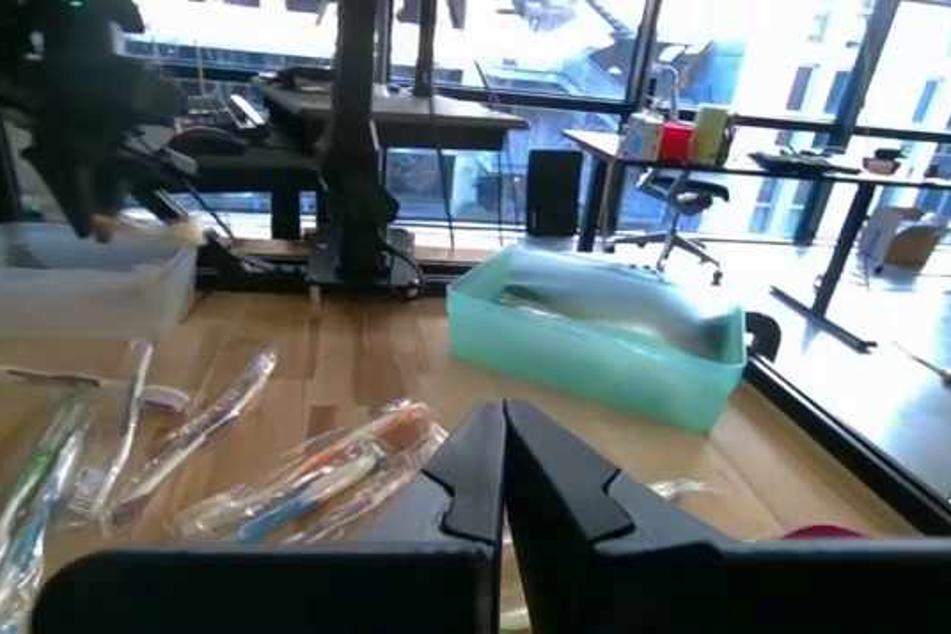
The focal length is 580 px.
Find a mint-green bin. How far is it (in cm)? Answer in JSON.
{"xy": [662, 331], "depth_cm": 62.2}
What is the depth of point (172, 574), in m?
0.034
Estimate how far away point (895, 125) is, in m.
3.821
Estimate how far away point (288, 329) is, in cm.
56.0
